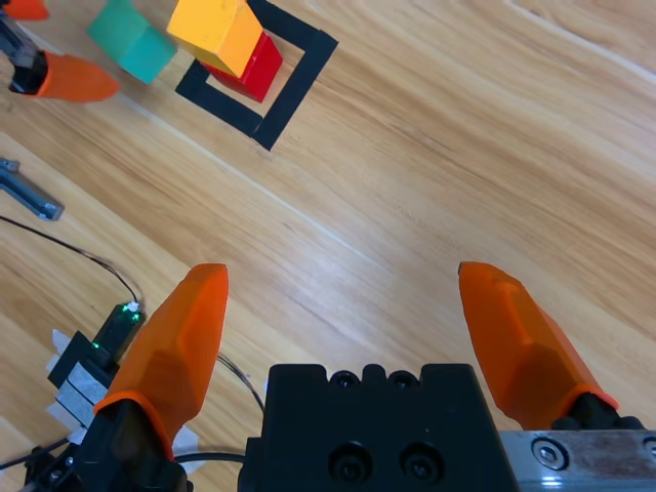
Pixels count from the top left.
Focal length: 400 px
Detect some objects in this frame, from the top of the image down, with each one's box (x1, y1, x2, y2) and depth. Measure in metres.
1. teal block: [87, 0, 176, 84], 0.306 m
2. yellow cube: [167, 0, 262, 77], 0.251 m
3. black tape square: [176, 0, 338, 150], 0.321 m
4. red cube: [202, 32, 282, 102], 0.301 m
5. dark gray metal bracket: [0, 158, 64, 221], 0.352 m

